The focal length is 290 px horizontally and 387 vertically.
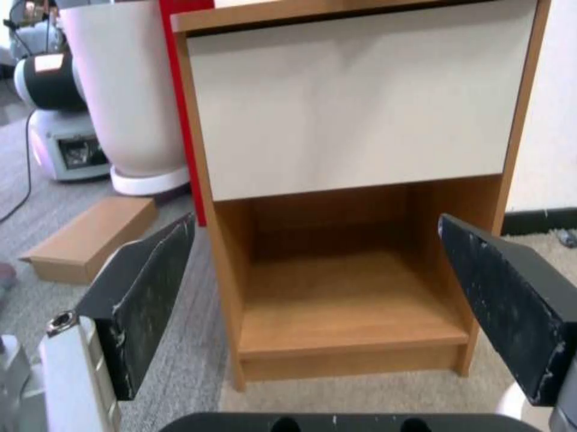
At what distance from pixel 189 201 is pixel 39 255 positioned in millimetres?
422

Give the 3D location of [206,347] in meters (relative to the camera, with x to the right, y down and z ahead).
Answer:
(-0.162, 0.194, 0.577)

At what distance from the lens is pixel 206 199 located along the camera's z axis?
0.37 metres

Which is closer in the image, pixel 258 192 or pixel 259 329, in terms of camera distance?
pixel 258 192

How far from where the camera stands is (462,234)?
105mm

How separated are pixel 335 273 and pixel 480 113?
338 mm

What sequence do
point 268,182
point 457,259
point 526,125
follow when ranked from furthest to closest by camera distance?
point 526,125
point 268,182
point 457,259

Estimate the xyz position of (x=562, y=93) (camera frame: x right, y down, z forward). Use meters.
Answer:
(0.589, -0.198, 0.627)

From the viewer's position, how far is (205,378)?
1.728 feet

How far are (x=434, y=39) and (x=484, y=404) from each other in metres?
0.42

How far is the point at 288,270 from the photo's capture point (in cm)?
61.0

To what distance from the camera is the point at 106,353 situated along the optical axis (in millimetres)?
75

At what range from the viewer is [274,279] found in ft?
1.95

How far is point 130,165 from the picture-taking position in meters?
0.95

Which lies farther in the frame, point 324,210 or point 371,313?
point 324,210

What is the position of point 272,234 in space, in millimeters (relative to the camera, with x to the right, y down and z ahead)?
(-39, 34, 712)

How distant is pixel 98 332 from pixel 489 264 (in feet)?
0.37

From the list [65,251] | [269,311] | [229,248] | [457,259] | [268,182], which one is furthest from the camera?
[65,251]

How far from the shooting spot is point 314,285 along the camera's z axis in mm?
571

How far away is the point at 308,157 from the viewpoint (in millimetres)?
349

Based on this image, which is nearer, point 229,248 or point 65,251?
point 229,248

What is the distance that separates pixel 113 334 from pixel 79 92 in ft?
4.21

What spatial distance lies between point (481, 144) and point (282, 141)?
234 millimetres
